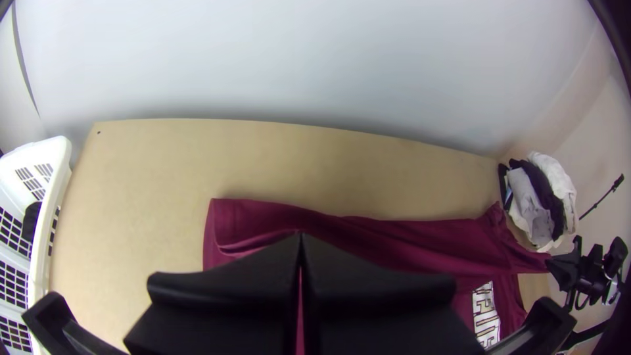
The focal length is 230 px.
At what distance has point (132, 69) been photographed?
307 mm

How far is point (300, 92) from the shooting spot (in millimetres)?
434

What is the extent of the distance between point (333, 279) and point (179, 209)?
243 mm

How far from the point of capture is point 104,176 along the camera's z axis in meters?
0.227

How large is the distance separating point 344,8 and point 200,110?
1.118 feet

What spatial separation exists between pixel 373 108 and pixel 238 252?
42.8 cm

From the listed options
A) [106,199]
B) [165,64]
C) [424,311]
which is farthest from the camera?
[165,64]

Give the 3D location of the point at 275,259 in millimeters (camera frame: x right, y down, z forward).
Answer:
(-8, 25, 70)

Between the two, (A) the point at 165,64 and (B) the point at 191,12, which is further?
(A) the point at 165,64

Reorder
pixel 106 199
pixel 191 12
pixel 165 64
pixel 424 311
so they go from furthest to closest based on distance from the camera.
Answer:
pixel 165 64 > pixel 191 12 > pixel 106 199 > pixel 424 311

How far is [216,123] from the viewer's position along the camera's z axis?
0.327m

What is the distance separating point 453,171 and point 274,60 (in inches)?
17.71

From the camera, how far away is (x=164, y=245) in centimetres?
21.2

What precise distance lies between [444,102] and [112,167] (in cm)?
71.0

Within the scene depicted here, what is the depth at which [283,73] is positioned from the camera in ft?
1.283

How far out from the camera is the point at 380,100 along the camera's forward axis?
18.43 inches

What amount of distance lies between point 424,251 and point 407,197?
97 mm

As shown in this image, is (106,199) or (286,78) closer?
(106,199)

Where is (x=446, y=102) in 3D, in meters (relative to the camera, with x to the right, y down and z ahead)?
(0.389, -0.211, 0.482)

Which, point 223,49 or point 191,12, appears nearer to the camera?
point 191,12

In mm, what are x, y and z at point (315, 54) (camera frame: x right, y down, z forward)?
(28, -230, 364)

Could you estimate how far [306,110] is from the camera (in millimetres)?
473

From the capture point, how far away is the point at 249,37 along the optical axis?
0.319 m
